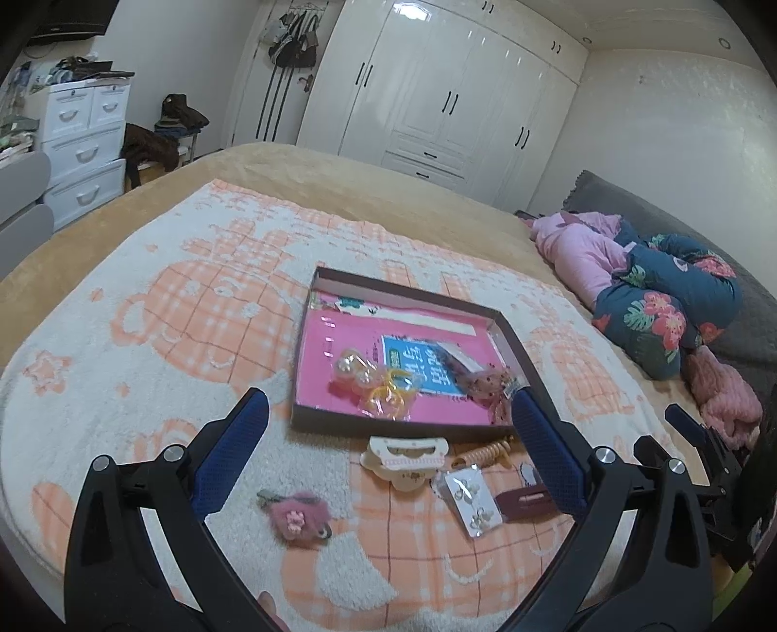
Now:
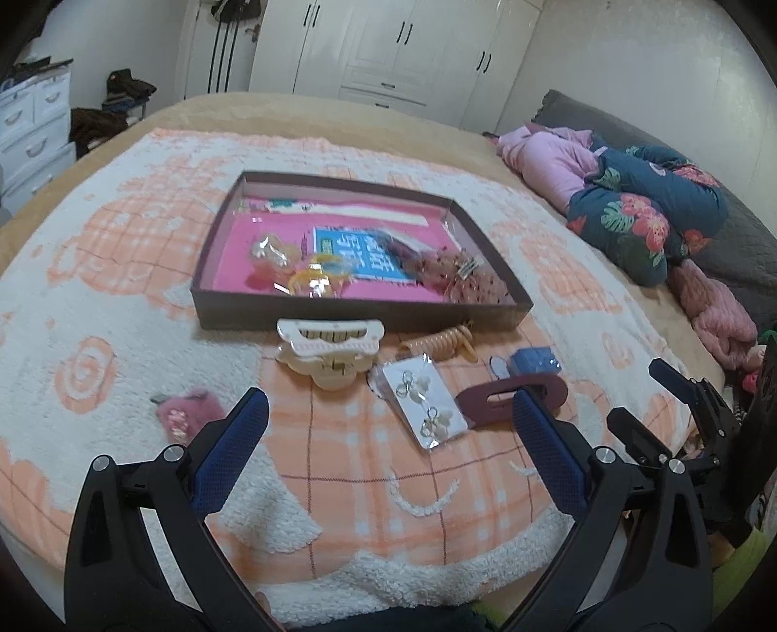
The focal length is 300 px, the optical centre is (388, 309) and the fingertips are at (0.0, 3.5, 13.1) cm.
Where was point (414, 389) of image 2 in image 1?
[467, 494]
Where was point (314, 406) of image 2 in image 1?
[392, 504]
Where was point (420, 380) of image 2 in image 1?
[472, 487]
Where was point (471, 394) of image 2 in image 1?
[507, 496]
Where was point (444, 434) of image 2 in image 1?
[486, 526]
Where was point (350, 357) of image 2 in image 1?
[425, 470]
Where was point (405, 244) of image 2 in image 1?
[461, 362]
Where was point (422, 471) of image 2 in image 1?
[468, 552]
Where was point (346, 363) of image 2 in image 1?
[420, 474]
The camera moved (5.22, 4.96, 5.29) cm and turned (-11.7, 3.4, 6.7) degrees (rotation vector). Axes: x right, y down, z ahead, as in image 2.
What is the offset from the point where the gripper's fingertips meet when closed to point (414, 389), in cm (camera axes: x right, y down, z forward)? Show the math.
In image 1: (467, 494)
Lens distortion: too large to triangulate
Estimated depth ≈ 19.5 cm
Right of the camera ≈ 1.8 cm
Down from the camera ≈ 5.4 cm
From the fingertips = (right, down, depth) - fingertips = (1.8, 5.4, 19.5) - (0.0, 3.5, 13.1) = (1.8, 1.9, 6.4) cm
Is that point where the fingertips would close? no
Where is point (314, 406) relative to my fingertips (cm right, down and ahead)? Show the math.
In image 1: (392, 504)
Lens distortion: too large to triangulate
Estimated depth ≈ 17.8 cm
Right of the camera ≈ -4.6 cm
Down from the camera ≈ 6.1 cm
From the fingertips = (right, down, depth) - fingertips = (-4.6, 6.1, 17.8) - (0.0, 3.5, 13.1) = (-4.6, 2.6, 4.7) cm
Is that point where the fingertips would close? no
